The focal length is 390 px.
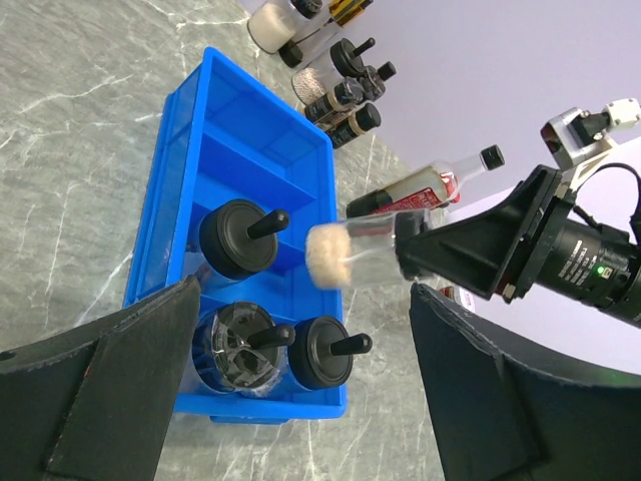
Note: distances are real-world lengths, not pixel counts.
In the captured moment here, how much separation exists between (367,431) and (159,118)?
0.465m

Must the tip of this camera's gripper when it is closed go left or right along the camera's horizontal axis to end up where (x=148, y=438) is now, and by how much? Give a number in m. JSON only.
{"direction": "left", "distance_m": 0.041}

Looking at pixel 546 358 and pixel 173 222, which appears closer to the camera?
pixel 546 358

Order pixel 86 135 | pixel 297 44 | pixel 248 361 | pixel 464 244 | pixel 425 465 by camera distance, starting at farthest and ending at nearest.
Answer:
pixel 297 44
pixel 425 465
pixel 86 135
pixel 464 244
pixel 248 361

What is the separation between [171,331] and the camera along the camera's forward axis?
0.403 ft

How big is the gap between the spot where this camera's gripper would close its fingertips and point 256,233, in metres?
0.162

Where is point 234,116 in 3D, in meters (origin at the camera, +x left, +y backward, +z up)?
(0.103, -0.478, 0.154)

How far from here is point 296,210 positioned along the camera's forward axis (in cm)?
51.7

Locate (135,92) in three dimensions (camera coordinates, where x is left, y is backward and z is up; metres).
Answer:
(0.196, -0.415, 0.160)

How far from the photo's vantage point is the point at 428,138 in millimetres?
888

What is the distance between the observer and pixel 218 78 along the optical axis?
42.5cm

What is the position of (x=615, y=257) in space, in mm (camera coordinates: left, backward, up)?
(-210, -274, -10)

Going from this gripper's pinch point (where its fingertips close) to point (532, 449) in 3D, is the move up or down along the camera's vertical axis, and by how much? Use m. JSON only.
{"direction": "down", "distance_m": 0.017}

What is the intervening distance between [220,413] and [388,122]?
0.721 meters

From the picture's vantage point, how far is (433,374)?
0.392 ft

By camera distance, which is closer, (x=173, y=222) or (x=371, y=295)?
(x=173, y=222)

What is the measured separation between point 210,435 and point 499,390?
1.121ft

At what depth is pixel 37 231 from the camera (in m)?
0.301

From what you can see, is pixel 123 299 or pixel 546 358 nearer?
pixel 546 358

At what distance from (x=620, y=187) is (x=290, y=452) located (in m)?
0.888

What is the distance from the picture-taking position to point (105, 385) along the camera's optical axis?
86mm

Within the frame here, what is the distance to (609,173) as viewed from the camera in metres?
0.878

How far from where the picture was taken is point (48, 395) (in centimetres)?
6.8

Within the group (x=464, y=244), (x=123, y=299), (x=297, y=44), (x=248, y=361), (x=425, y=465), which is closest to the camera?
(x=248, y=361)

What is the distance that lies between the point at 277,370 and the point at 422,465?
0.427m

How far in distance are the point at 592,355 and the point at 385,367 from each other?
1.558 feet

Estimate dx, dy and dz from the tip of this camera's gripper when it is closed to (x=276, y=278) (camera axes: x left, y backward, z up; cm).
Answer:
(4.5, -32.9, -2.5)
